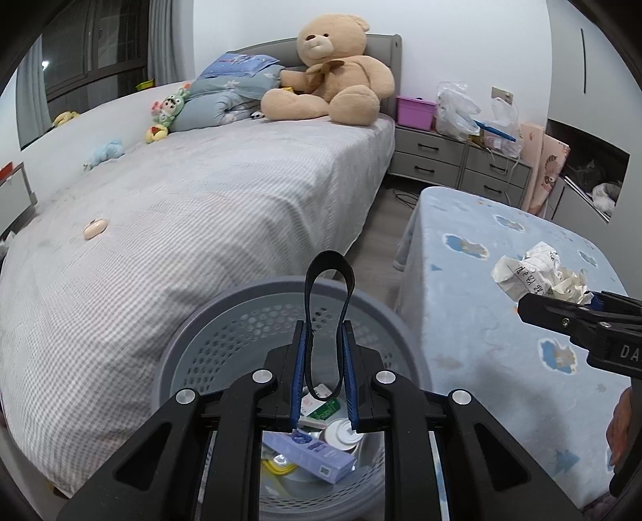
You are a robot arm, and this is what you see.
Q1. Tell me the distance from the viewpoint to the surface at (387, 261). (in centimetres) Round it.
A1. Roughly 100 cm.

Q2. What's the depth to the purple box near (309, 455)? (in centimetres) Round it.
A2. The camera is 26 cm from the purple box near (309, 455).

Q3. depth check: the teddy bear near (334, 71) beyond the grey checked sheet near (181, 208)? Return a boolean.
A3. true

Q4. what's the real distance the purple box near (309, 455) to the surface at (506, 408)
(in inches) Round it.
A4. Roughly 10 in.

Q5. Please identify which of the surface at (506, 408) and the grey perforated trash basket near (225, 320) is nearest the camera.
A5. Going with the surface at (506, 408).

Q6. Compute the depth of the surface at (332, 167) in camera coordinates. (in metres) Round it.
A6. That's 0.53 m.

